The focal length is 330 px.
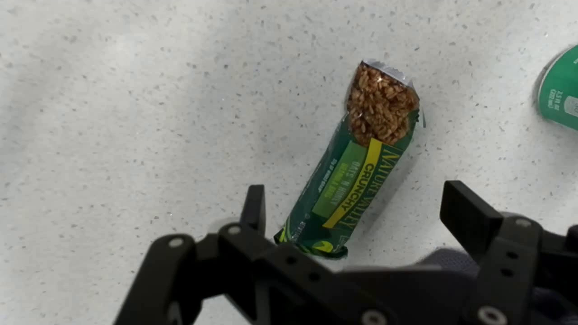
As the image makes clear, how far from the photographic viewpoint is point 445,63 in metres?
0.204

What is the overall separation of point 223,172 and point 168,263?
0.398ft

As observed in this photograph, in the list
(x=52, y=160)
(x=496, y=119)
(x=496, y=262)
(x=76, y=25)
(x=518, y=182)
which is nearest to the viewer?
(x=496, y=262)

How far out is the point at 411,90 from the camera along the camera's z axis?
0.191m

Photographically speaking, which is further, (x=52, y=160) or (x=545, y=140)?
(x=545, y=140)

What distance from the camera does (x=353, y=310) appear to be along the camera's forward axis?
0.071m

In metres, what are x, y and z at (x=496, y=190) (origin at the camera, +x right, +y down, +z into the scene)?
(0.156, 0.024, 0.252)

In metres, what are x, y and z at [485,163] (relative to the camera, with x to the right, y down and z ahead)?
(0.141, 0.003, 0.240)

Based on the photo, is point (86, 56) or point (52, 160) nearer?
point (86, 56)

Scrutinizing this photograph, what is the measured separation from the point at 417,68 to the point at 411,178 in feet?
0.257

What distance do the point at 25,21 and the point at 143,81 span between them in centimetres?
5.9

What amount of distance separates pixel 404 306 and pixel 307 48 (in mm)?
148

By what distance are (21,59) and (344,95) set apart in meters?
0.177

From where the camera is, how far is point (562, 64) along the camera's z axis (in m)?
0.202

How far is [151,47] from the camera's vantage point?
17.8 centimetres

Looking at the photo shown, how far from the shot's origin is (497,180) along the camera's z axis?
0.814ft

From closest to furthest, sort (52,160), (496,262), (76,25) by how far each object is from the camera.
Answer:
1. (496,262)
2. (76,25)
3. (52,160)

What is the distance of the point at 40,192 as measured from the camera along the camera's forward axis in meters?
0.203

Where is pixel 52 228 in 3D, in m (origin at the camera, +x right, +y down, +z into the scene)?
(-0.156, 0.046, 0.215)

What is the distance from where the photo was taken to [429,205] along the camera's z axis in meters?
0.249

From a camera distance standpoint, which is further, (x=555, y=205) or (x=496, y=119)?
(x=555, y=205)

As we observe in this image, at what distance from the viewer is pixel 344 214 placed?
8.41 inches

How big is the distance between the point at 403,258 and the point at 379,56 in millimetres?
164
